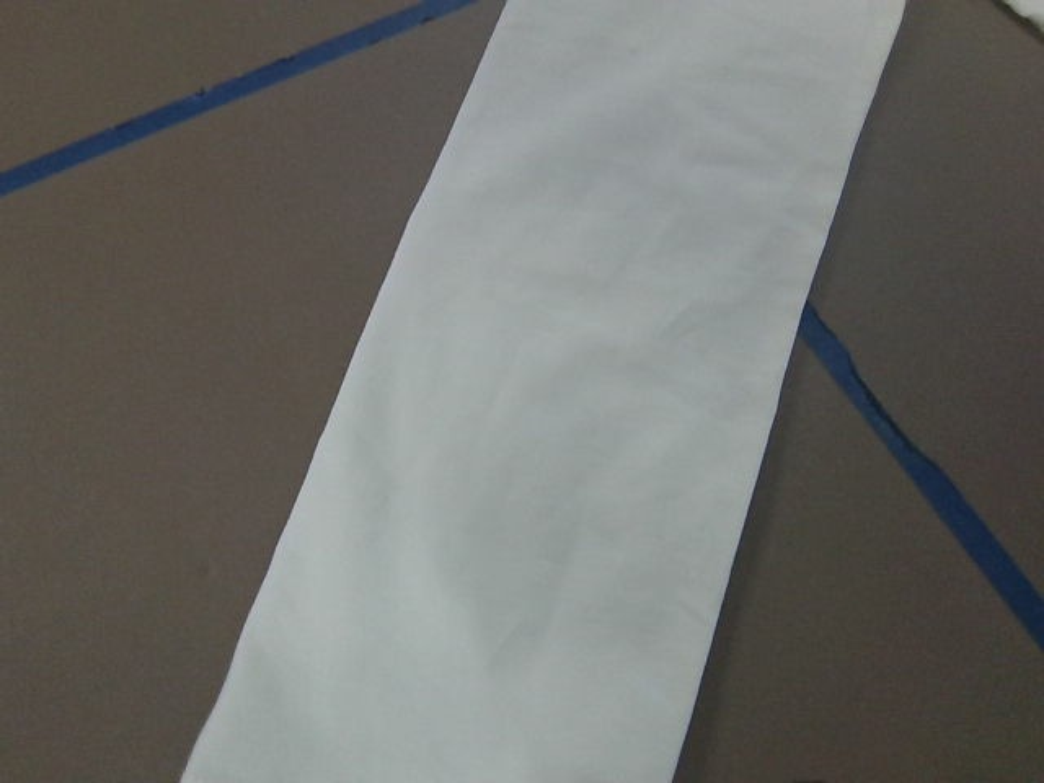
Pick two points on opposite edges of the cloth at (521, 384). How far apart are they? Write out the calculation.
Actual size ≈ 12.7 cm
Opposite edges: (363, 337), (761, 457)
Size in pixels = √((761 − 363)² + (457 − 337)²) = 416 px
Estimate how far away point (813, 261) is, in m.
0.248
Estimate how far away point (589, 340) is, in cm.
23.8
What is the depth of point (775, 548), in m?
0.217
